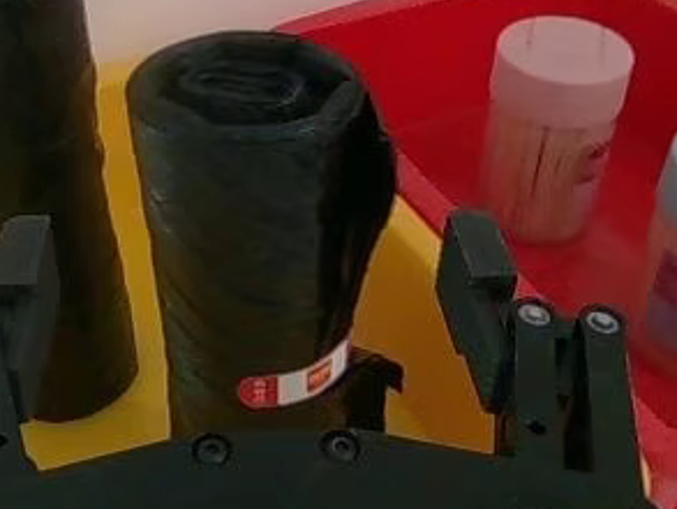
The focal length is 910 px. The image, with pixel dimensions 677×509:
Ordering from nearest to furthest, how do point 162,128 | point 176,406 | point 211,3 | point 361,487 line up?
point 361,487 < point 162,128 < point 176,406 < point 211,3

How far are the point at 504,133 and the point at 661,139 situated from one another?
0.115 meters

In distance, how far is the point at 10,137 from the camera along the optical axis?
0.242 meters

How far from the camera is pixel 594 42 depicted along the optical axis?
1.239ft

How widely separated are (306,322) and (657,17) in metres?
0.315

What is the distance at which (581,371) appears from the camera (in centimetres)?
15.5

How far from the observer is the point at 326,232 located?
19.4 cm

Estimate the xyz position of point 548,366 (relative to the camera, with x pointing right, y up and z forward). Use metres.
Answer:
(0.033, -0.018, 0.154)

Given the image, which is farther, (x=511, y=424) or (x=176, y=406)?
(x=176, y=406)

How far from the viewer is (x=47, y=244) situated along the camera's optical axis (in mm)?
167

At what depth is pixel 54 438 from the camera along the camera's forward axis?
0.328 metres

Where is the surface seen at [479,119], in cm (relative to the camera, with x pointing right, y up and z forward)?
(7.4, 7.3, 49.0)

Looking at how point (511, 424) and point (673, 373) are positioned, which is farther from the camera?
point (673, 373)

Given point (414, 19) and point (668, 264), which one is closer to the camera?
point (668, 264)

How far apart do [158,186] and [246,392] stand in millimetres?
60

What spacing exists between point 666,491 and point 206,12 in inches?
12.07

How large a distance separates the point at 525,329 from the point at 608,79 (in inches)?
9.05

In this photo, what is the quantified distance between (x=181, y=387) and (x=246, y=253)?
2.45 inches

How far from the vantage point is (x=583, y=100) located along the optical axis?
36.3 cm

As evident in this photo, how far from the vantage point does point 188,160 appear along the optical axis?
17.8cm

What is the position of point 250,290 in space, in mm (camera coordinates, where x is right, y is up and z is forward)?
(-19, -8, 199)

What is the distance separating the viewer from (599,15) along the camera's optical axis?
0.481 metres

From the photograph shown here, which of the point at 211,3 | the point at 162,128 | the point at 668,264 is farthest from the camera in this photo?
the point at 211,3
